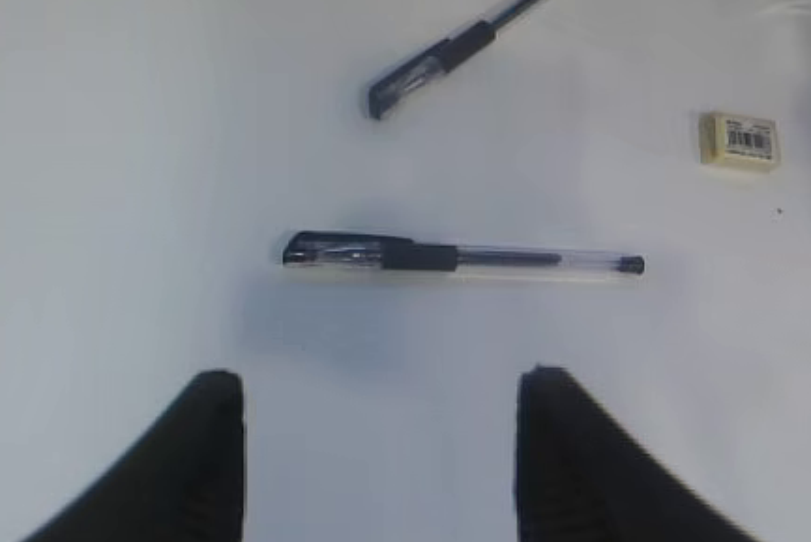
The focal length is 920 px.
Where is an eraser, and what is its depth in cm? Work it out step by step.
Position in the image: (738, 137)
Edge pixels: (697, 136), (779, 147)
Apparent size = sqrt((779 - 697)^2 + (147 - 136)^2) = 83 px
Real size ≈ 3.5 cm
Depth = focal length * real size / apparent size = 920 * 3.5 / 83 = 38.8 cm
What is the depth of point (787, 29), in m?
0.45
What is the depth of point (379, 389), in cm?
33.6
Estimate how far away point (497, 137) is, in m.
0.38
